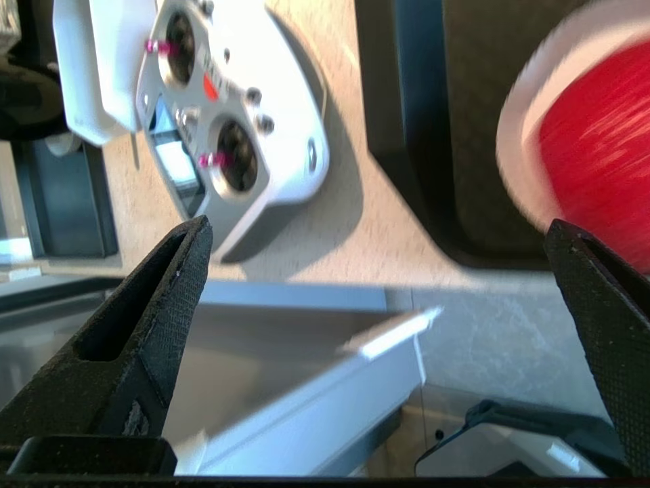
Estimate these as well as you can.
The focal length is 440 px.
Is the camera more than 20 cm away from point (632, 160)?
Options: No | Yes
No

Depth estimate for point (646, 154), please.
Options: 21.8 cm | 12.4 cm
12.4 cm

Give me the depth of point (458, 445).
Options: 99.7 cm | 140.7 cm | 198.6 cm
99.7 cm

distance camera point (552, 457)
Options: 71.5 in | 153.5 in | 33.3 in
33.3 in

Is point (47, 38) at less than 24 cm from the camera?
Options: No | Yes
No

